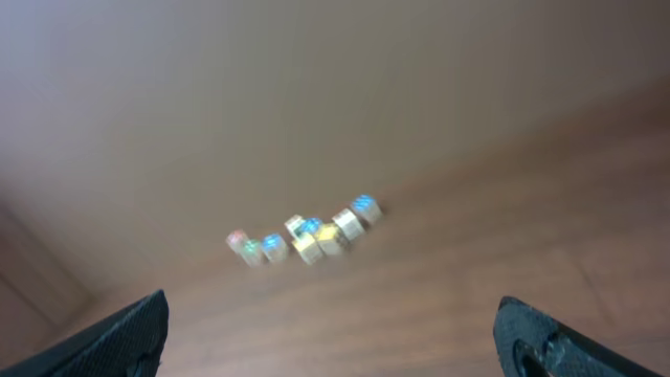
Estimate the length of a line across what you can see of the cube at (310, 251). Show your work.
Physical size ≈ 4.4 cm
Opposite edges: (300, 237), (316, 260)
Size in pixels = √((316 - 300)² + (260 - 237)²) = 28 px
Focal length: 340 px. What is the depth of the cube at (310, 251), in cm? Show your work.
Depth = focal length · physical size / size in pixels = 340 · 4.4 / 28 = 53.4 cm
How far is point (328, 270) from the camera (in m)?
0.484
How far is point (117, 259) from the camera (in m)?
0.874
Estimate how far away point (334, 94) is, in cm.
58.6
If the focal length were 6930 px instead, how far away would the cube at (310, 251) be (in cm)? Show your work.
Depth = focal length · physical size / size in pixels = 6930 · 4.4 / 28 = 1089.0 cm
